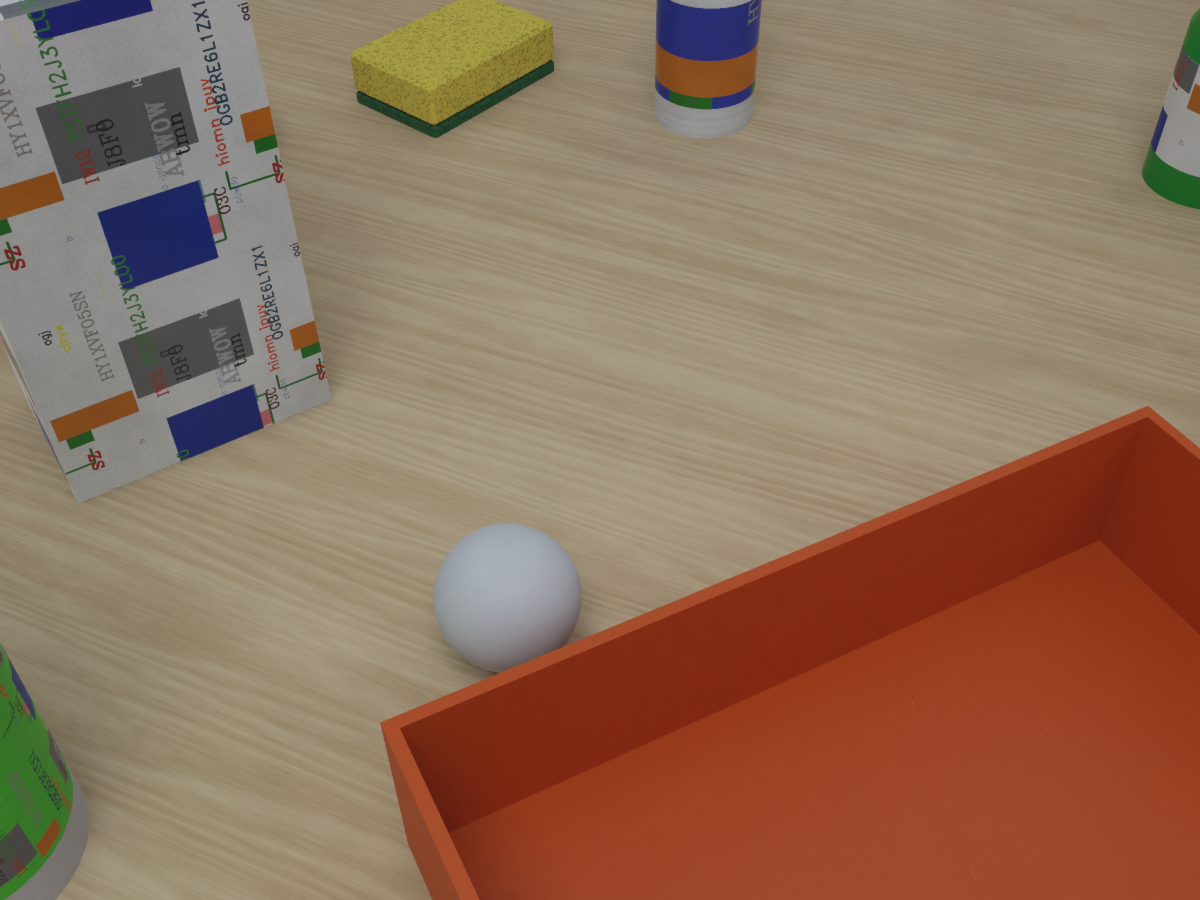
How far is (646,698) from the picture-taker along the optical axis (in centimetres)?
34.3

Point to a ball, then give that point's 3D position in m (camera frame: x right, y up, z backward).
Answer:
(506, 596), at (-0.026, -0.040, -0.352)

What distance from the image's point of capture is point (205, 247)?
15.78 inches

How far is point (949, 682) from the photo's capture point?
0.37m

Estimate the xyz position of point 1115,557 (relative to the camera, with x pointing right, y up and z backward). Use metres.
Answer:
(0.164, -0.034, -0.406)

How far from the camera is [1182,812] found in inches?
13.45

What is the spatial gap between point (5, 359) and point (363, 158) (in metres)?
0.18

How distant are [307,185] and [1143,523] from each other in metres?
0.38

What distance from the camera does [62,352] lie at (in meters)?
0.39

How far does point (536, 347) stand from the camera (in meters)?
0.49

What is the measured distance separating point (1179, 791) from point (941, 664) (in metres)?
0.07

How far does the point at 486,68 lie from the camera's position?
0.60 meters

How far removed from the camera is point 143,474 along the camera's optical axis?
0.44m

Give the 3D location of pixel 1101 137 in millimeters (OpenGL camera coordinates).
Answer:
(233, 145, -594)

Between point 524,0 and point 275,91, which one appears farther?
point 524,0

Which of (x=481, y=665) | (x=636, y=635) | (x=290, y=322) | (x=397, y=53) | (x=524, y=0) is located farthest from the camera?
(x=524, y=0)

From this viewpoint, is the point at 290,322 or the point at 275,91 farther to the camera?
the point at 275,91

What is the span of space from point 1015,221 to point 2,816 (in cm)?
44.1
